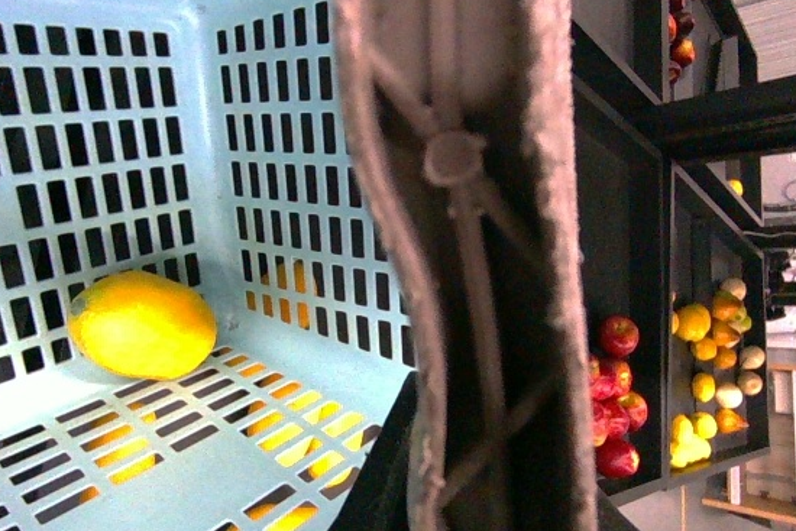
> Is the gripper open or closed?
It's hard to tell, because only one dark finger-like part can be made out clearly.
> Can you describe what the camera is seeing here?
The view looks down into a pale blue plastic basket with slotted sides, which has a yellow fruit inside it. A dark, light-edged part of the gripper runs through the middle of the view. To the right are black trays or shelves holding red apples and assorted yellow, orange and pale produce.
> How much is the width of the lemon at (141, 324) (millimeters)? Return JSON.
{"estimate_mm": 72}
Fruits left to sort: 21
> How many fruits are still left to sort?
There are 21 fruits left to sort.
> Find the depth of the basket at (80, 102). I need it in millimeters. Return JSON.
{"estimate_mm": 284}
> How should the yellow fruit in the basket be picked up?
Grip it gently around its middle so that it isn't bruised or squashed.
